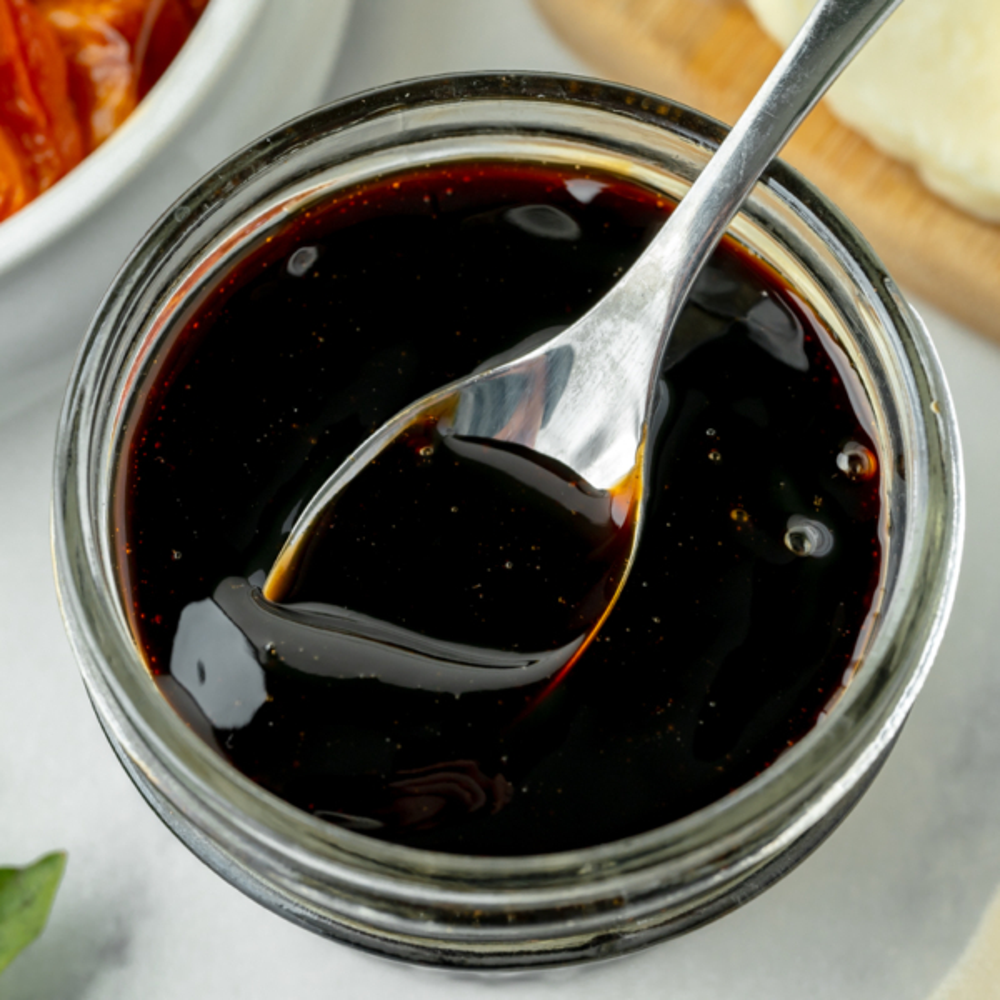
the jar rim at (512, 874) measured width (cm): 7.2
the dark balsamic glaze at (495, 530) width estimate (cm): 6.5
